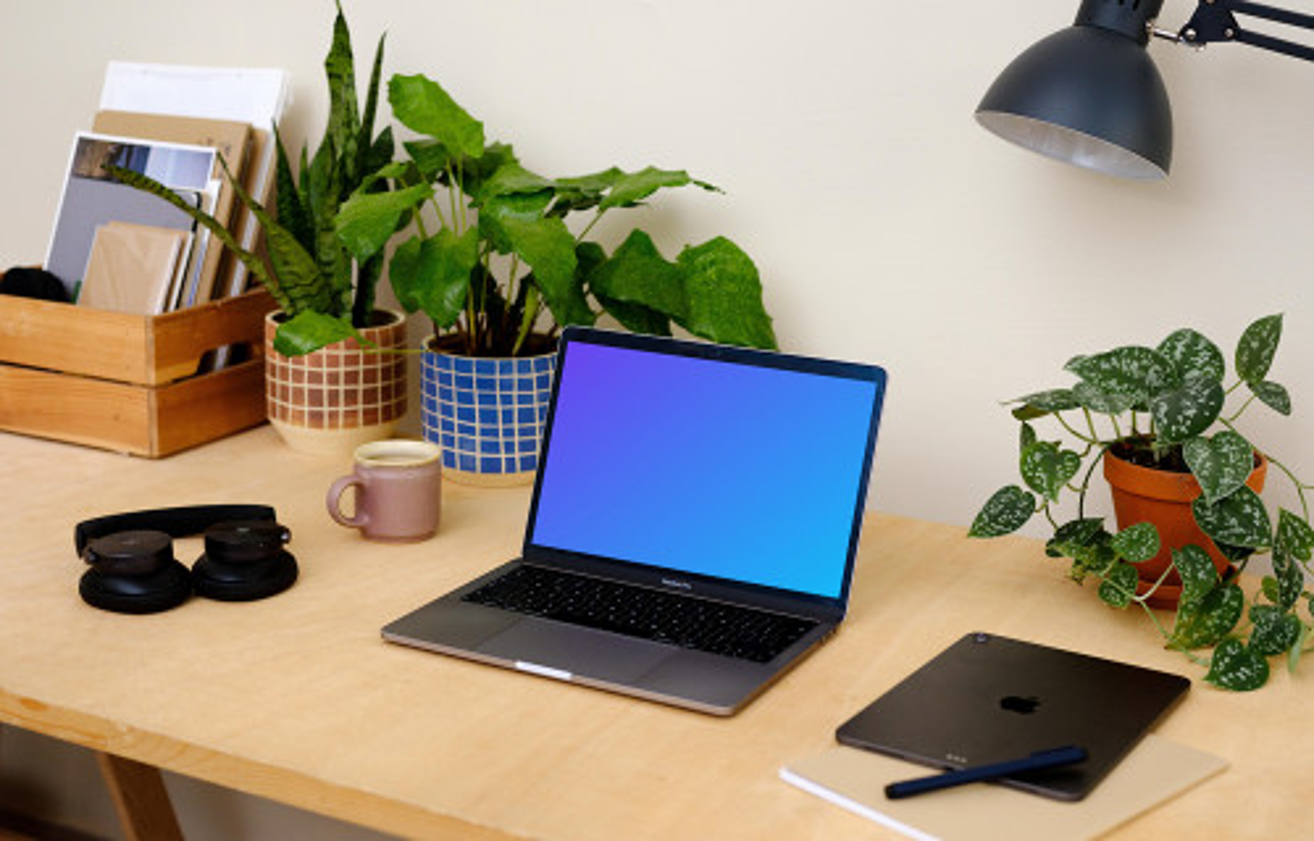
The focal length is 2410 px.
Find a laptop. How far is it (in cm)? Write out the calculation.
Location: (679, 524)
Endpoints: (479, 660), (884, 371)
Apparent size = sqrt((884 - 479)**2 + (660 - 371)**2) = 498 px
True size ~ 38.1 cm
Depth = focal length * true size / apparent size = 2410 * 38.1 / 498 = 184.4 cm
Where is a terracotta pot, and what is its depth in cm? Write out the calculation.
Location: (1165, 516)
Endpoints: (1112, 450), (1176, 605)
Apparent size = sqrt((1176 - 1112)**2 + (605 - 450)**2) = 168 px
True size ~ 12.6 cm
Depth = focal length * true size / apparent size = 2410 * 12.6 / 168 = 180.8 cm
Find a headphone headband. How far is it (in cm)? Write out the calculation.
Location: (169, 521)
Endpoints: (74, 532), (271, 508)
Apparent size = sqrt((271 - 74)**2 + (532 - 508)**2) = 198 px
True size ~ 16.0 cm
Depth = focal length * true size / apparent size = 2410 * 16.0 / 198 = 194.7 cm
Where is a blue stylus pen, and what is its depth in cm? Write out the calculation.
Location: (986, 771)
Endpoints: (886, 792), (1084, 752)
Apparent size = sqrt((1084 - 886)**2 + (792 - 752)**2) = 202 px
True size ~ 13.1 cm
Depth = focal length * true size / apparent size = 2410 * 13.1 / 202 = 156.3 cm
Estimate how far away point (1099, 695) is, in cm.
167.6
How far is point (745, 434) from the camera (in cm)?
185.4
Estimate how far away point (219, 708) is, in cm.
164.4
